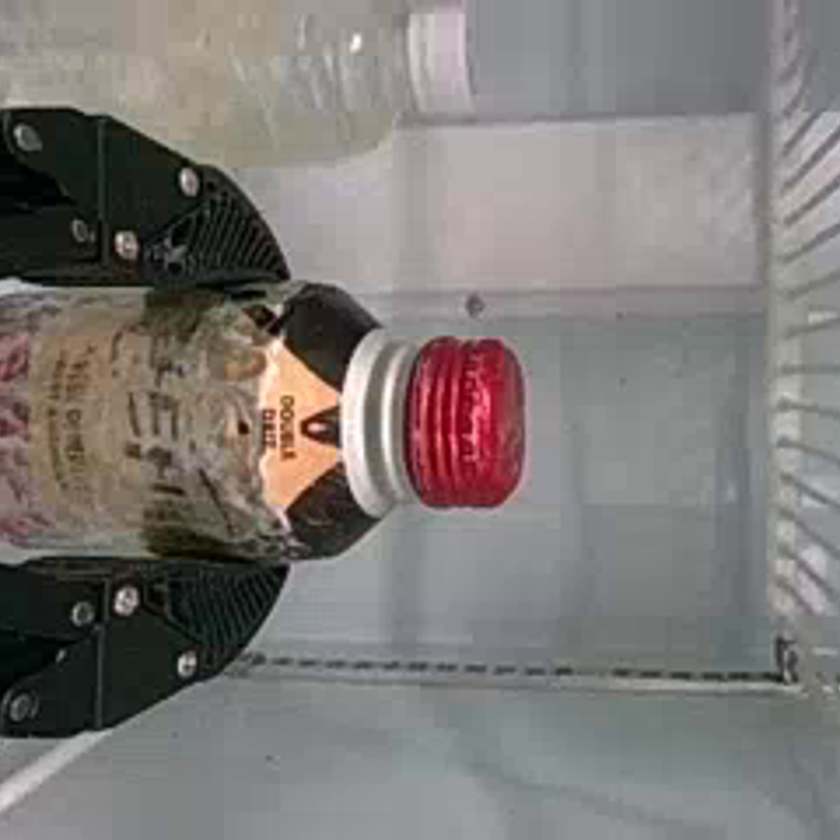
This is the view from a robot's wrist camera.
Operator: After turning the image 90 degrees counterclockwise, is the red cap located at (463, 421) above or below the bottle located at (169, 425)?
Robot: Above.
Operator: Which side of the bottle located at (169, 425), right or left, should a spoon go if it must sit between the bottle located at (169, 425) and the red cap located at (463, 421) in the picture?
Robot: Right.
